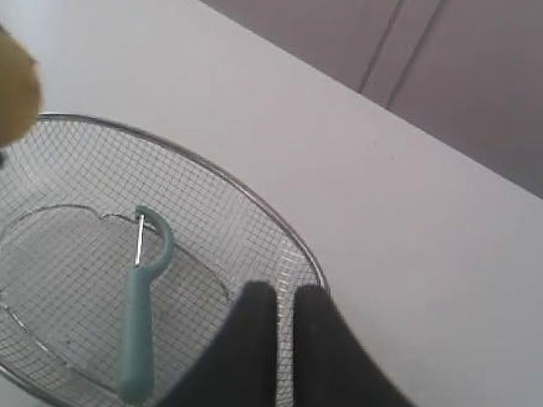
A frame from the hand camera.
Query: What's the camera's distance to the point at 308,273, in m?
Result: Approx. 0.460 metres
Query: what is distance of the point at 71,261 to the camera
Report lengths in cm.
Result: Approx. 48.4 centimetres
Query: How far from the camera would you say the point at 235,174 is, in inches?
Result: Approx. 23.2 inches
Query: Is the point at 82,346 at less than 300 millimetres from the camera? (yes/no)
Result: No
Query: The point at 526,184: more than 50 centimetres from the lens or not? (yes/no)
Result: Yes
